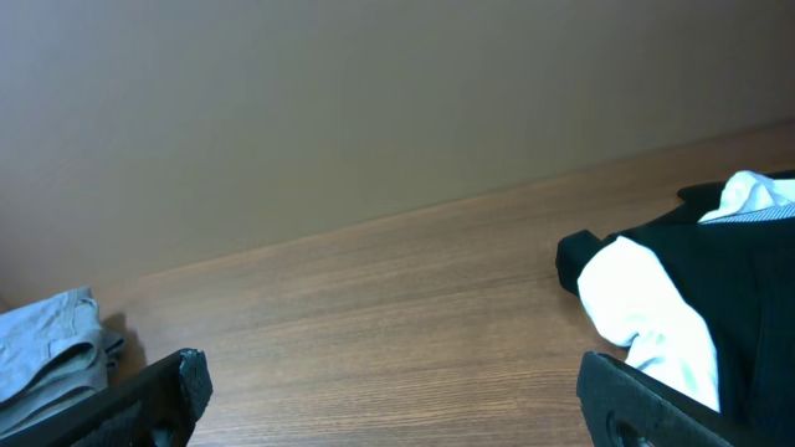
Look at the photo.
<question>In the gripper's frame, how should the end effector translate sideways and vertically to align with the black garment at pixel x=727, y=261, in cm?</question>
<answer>Right by 26.6 centimeters; down by 9.1 centimeters.</answer>
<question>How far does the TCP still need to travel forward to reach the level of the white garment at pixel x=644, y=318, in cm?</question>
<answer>15.9 centimeters.</answer>
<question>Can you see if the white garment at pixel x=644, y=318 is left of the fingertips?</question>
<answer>No.</answer>
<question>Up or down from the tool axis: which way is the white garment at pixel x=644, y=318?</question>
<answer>Down.</answer>
